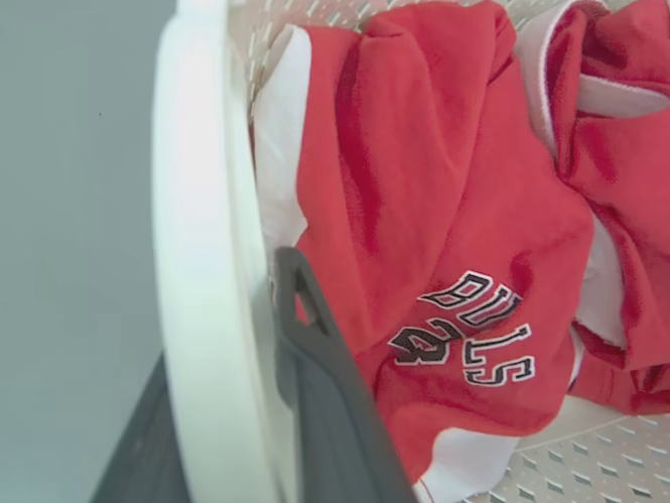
the spot at pixel (386, 130) depth from viewpoint = 15 cm
distance from camera to the spot at pixel (637, 453) = 20 cm
the spot at pixel (448, 412) range from camera = 17 cm
farther of the spot at pixel (408, 215) and the spot at pixel (663, 416) = The spot at pixel (663, 416)
